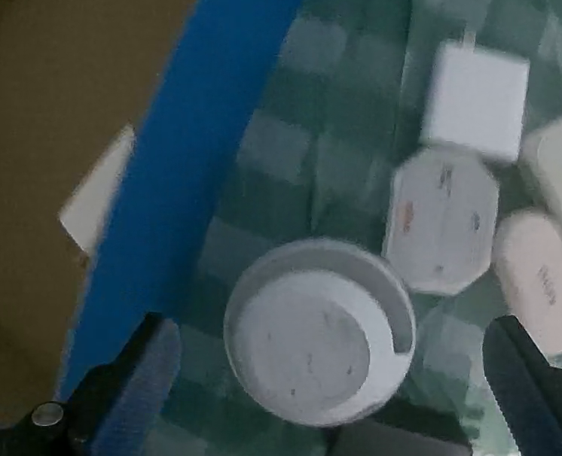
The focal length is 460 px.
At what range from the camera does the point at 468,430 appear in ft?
0.718

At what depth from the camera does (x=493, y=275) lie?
21.9cm

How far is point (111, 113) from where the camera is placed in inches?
9.95

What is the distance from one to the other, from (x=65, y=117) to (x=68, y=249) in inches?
3.15

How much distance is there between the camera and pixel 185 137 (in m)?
0.167

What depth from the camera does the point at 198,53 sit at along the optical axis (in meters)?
0.146

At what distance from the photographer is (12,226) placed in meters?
0.263

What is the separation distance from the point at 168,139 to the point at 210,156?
0.166 feet

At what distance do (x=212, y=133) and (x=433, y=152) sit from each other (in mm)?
102

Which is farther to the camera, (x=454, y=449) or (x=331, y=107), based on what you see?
(x=331, y=107)

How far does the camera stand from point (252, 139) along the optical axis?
24.0cm

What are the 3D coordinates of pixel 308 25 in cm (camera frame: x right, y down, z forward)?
(1.3, -11.0, 23.5)

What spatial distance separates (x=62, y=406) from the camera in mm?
76

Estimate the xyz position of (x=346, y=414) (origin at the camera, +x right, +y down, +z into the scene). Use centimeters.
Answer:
(2.3, 7.0, 16.2)

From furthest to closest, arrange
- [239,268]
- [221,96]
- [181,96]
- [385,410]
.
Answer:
1. [239,268]
2. [385,410]
3. [221,96]
4. [181,96]

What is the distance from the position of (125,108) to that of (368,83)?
0.138 m

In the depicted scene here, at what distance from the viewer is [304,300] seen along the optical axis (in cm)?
15.6

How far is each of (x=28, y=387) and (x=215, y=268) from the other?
0.130 m

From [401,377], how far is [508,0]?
0.687 ft

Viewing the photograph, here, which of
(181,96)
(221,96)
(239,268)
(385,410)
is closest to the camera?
(181,96)

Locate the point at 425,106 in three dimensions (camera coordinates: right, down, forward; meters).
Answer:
(0.074, -0.063, 0.224)

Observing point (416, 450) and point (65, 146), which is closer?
point (416, 450)

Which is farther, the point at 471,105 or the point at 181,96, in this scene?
the point at 471,105
